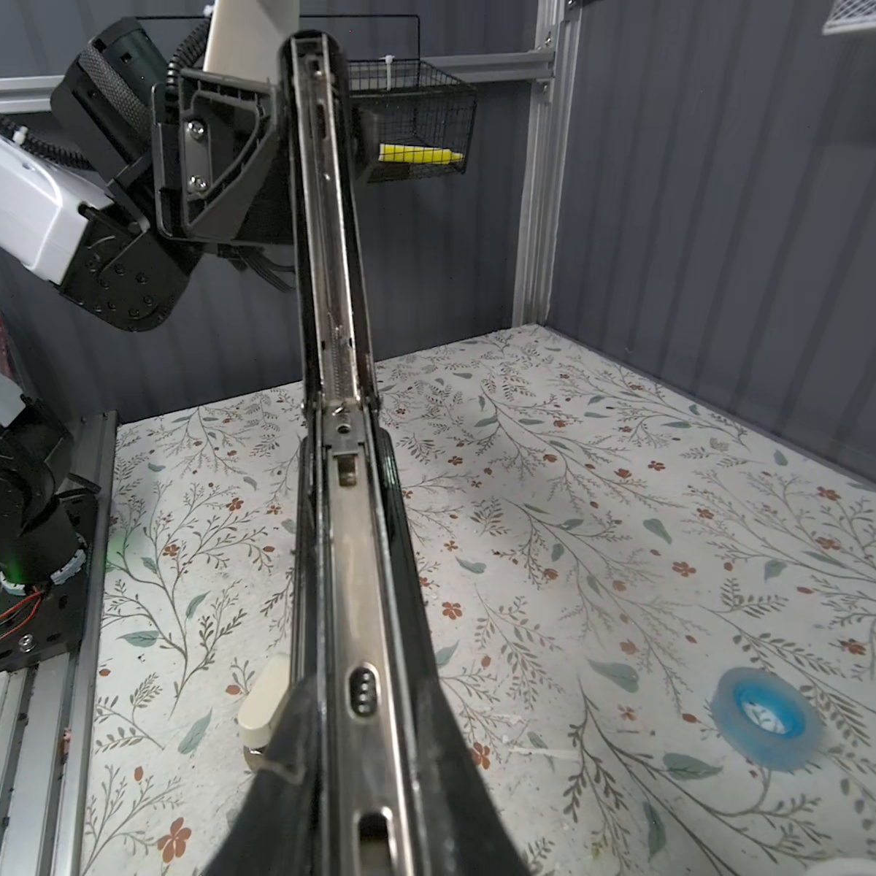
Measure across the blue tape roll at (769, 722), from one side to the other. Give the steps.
Actual size ≈ 5.1 cm
Opposite edges: (741, 753), (789, 685)
Apparent size = √((789 - 741)² + (753 - 685)²) = 83 px
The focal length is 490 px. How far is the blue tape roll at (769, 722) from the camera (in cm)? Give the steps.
Depth = focal length × actual size / apparent size = 490 × 5.1 / 83 = 30.1 cm
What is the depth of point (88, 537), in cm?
49.2
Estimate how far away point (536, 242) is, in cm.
86.5
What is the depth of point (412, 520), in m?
0.49
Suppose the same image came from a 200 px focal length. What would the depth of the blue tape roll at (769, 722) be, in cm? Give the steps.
Depth = focal length × actual size / apparent size = 200 × 5.1 / 83 = 12.3 cm
